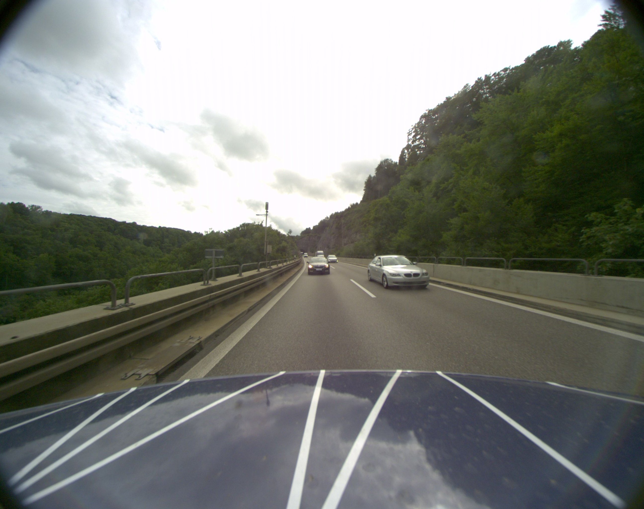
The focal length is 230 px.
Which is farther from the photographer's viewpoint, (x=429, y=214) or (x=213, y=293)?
(x=429, y=214)

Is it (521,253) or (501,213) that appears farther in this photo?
(501,213)

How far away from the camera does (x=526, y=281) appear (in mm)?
6843

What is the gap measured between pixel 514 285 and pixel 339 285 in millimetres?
7096

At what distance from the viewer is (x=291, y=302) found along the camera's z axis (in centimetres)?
815

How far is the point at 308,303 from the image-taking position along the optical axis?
7887 mm

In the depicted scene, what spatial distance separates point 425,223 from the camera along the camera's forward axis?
937 inches

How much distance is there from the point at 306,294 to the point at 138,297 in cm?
5741

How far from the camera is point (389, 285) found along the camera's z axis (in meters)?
11.4

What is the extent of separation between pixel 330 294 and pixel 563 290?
6.97m

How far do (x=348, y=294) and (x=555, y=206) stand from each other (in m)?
11.4

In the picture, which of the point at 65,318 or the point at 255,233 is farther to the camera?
the point at 255,233

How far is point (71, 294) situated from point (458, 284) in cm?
6009

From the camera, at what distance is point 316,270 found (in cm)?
1747

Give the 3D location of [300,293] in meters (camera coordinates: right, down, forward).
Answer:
(-1.00, 1.58, 9.93)

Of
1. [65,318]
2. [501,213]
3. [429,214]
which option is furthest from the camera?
[65,318]

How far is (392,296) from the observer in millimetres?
8712

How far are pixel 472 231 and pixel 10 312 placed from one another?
16120 mm

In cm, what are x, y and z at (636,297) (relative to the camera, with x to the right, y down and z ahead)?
(614, 80, 443)

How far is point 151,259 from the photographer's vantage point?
63.6 meters

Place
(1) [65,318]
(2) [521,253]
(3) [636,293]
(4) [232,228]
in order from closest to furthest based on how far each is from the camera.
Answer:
(3) [636,293]
(2) [521,253]
(1) [65,318]
(4) [232,228]

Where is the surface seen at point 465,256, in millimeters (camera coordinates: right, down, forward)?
(8438, -55, 13391)

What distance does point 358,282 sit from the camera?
1287 cm
